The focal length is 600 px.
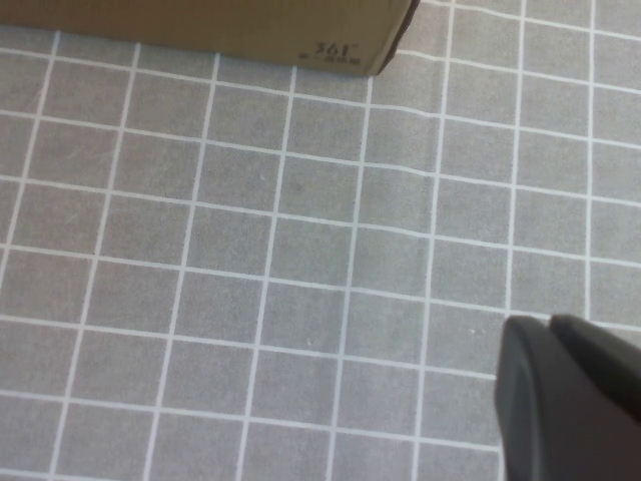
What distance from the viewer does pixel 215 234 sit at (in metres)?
0.351

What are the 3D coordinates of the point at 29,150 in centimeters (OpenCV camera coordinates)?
(-16.4, -5.6, 35.2)

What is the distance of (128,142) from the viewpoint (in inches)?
14.13

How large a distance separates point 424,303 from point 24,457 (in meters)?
0.232

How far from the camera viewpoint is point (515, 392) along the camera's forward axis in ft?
0.352

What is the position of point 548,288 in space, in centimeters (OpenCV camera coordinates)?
(14.2, 2.4, 36.3)

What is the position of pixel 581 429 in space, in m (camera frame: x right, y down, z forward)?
(0.028, 0.019, 0.063)

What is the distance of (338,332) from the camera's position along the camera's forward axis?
1.133 ft

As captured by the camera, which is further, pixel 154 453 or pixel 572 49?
pixel 572 49

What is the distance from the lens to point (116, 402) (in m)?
0.326

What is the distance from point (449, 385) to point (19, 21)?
332mm

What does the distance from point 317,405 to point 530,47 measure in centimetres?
26.7

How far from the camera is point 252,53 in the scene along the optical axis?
1.200ft

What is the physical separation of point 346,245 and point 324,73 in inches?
4.38

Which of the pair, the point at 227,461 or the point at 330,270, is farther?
the point at 330,270

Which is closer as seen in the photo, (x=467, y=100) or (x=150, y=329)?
(x=150, y=329)

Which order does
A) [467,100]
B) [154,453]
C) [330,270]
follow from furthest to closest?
[467,100], [330,270], [154,453]

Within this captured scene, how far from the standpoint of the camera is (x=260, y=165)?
0.363 meters

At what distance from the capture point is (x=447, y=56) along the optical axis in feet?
1.284

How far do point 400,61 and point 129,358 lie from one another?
0.244m

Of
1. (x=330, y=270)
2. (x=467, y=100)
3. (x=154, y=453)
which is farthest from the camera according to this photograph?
(x=467, y=100)

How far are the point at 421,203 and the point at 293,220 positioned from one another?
79mm

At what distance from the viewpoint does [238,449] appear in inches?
12.87
